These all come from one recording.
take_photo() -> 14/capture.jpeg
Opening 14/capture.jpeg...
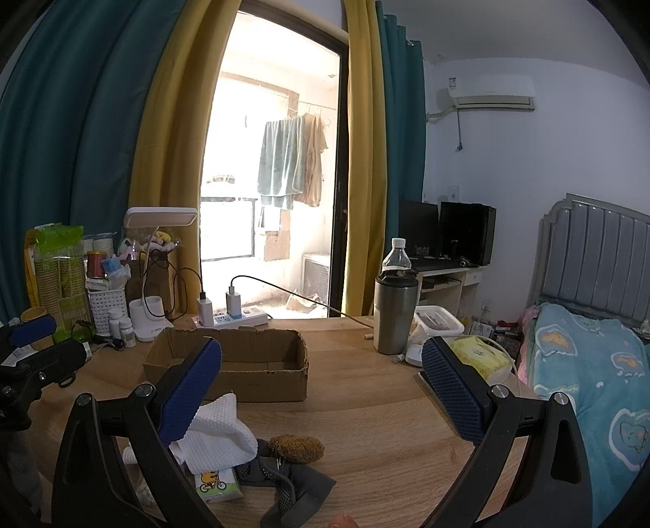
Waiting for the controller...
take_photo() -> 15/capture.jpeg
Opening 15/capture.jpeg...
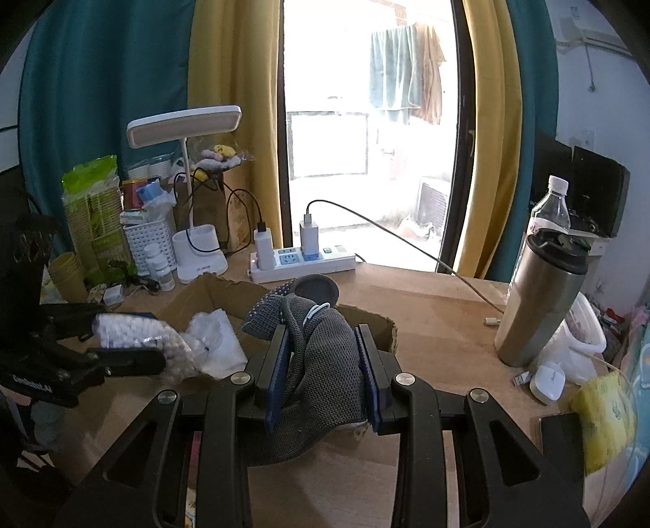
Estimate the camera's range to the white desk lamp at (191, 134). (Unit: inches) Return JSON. {"result_in": 10.6}
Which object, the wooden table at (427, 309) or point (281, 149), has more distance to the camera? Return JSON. {"result": "point (281, 149)"}
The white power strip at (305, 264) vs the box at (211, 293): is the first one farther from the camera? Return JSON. {"result": true}
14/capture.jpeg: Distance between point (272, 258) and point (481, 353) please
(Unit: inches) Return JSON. {"result_in": 73.2}
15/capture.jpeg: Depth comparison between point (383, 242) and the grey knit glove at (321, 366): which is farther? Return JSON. {"result": "point (383, 242)"}
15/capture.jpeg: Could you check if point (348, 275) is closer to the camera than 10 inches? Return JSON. {"result": false}
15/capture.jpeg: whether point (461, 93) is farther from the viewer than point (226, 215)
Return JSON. {"result": true}
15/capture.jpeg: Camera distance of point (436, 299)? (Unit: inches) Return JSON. {"result_in": 14.5}
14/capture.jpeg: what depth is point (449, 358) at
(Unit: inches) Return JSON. {"result_in": 3.3}
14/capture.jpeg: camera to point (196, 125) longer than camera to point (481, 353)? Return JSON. {"result": true}
